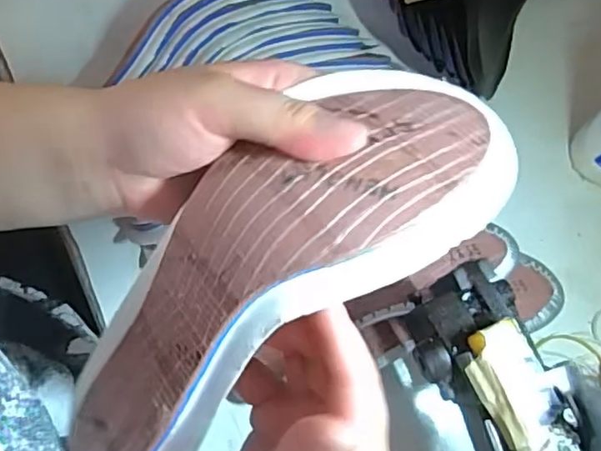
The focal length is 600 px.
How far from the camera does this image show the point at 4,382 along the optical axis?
0.825 ft

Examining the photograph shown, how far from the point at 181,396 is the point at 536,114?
41.2 centimetres

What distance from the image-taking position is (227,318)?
0.217m

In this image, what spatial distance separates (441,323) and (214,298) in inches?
4.78

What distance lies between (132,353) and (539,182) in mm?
370

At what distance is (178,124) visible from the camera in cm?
23.3

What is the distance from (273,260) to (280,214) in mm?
17

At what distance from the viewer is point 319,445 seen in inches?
7.64

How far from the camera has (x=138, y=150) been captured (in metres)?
0.244

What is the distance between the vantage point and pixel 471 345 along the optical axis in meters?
0.273

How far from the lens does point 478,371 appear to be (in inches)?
10.66

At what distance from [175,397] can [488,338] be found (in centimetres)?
13.9

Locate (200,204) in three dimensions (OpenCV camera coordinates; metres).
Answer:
(-0.040, -0.008, 0.241)

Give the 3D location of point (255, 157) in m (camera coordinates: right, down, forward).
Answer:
(-0.018, -0.026, 0.236)

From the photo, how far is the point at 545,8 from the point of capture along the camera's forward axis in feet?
1.750

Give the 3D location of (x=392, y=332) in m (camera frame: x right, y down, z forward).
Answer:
(0.064, 0.076, 0.425)

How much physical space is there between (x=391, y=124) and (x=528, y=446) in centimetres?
14.9

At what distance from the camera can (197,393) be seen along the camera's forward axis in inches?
9.00
